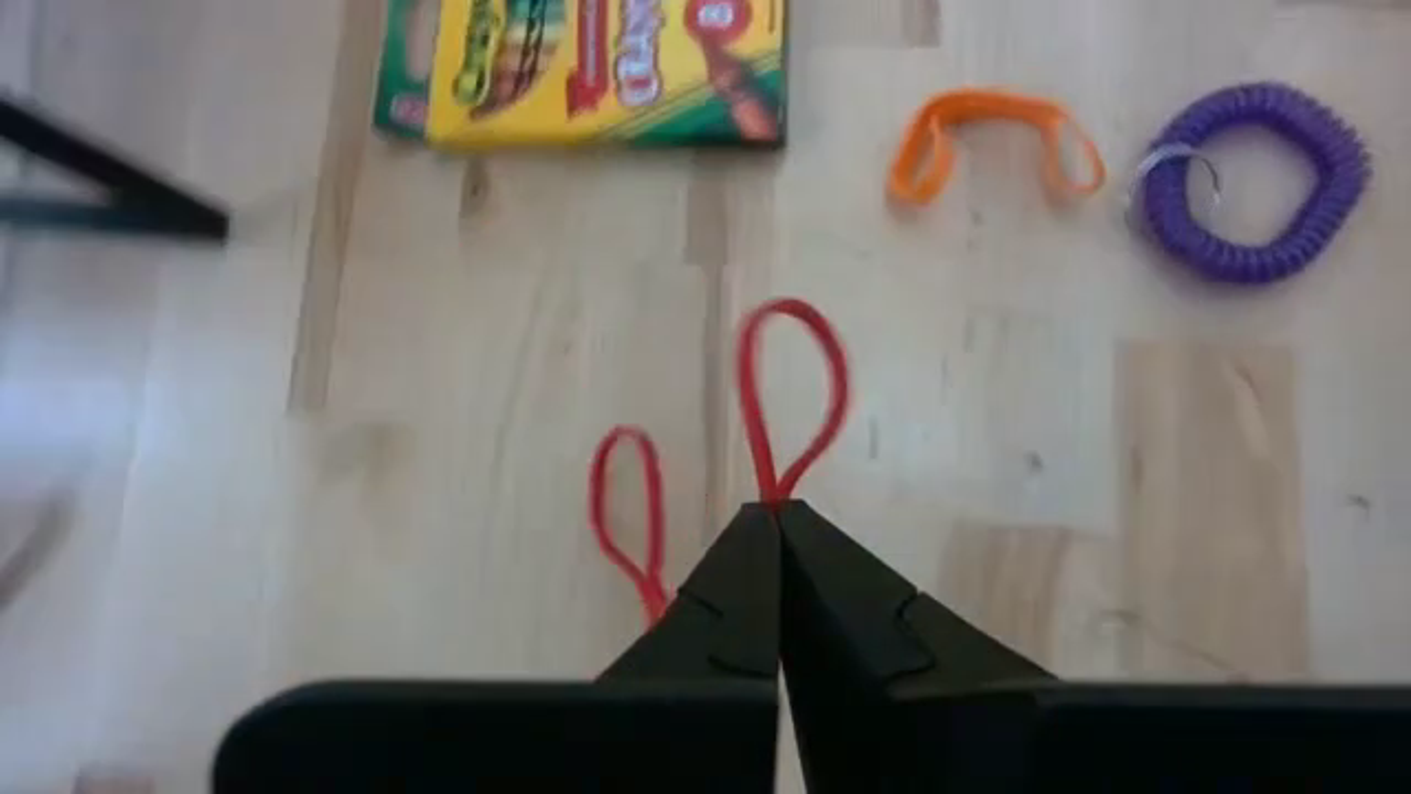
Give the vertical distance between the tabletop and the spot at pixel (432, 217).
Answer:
0.000 m
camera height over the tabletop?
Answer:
0.184 m
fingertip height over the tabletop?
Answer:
0.073 m
